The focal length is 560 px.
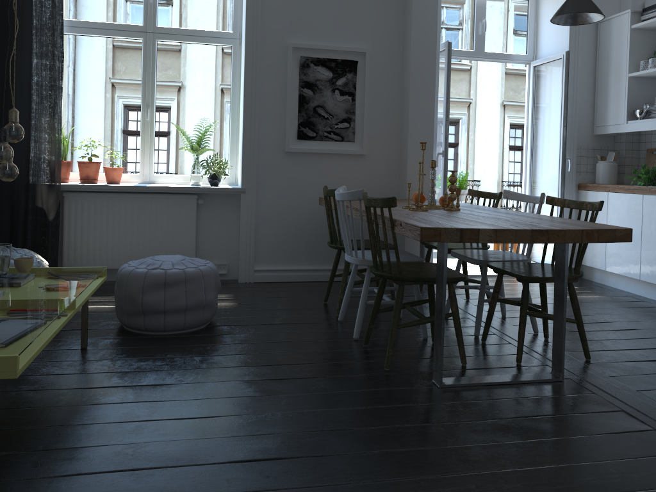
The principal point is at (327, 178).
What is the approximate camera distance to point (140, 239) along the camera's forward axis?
444 cm

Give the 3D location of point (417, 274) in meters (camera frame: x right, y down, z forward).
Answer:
(0.44, 0.47, 2.76)

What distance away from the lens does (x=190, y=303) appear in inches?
124

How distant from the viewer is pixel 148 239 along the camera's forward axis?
4459 millimetres

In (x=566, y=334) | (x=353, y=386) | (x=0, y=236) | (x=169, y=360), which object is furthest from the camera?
(x=0, y=236)

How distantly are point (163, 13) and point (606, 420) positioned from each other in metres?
4.38

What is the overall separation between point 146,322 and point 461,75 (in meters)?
12.0

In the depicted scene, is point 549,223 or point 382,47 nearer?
point 549,223

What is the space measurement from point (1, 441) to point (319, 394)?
1.16m

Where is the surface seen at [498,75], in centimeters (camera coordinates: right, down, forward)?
(421, -255, 1396)

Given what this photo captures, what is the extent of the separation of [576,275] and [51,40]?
3824mm

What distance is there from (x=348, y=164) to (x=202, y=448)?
10.2ft

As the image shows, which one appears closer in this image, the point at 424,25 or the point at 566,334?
the point at 566,334

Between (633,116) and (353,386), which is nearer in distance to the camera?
(353,386)

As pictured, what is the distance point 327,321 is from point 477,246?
116 cm

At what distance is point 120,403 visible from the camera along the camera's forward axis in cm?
223

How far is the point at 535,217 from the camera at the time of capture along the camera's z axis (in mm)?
3058

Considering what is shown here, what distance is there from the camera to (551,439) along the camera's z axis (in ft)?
6.64

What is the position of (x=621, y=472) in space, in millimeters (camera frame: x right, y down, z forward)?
(942, 944, 1813)

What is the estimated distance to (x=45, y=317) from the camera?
791 cm

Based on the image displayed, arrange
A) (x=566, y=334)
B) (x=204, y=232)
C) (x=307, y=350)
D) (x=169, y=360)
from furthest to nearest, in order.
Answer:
(x=204, y=232), (x=566, y=334), (x=307, y=350), (x=169, y=360)

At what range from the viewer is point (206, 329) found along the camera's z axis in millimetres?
3252

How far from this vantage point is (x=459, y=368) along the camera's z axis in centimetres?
272
